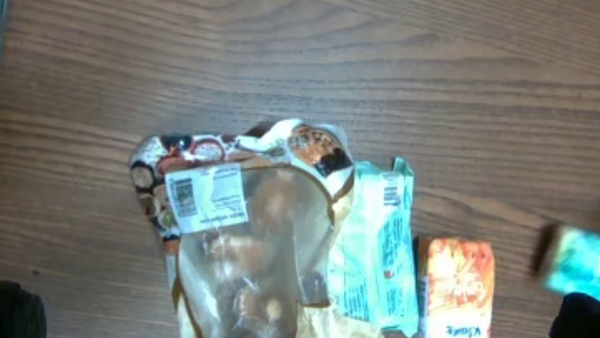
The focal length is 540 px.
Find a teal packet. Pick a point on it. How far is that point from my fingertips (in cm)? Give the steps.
Where the fingertips would meet: pixel (287, 316), depth ≈ 9.5 cm
Teal packet: pixel (369, 258), depth ≈ 37.5 cm
Ahead = object depth - fingertip depth = 37.5 - 9.5 = 28.0 cm
Right of the fingertips ≈ 5.4 cm
Down from the fingertips ≈ 5.9 cm
Total distance = sqrt(ahead^2 + right^2 + down^2) = sqrt(28.0^2 + 5.4^2 + 5.9^2) = 29.1 cm
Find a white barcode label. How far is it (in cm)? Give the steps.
Pixel: (203, 190)
Opposite edges: (170, 204), (242, 193)
Apparent size = sqrt((242 - 170)^2 + (204 - 193)^2) = 73 px
Real size ≈ 4.8 cm
Distance = focal length * real size / apparent size = 540 * 4.8 / 73 = 35.5 cm
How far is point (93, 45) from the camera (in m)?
0.361
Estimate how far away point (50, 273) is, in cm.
34.5
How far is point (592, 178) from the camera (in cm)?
45.4
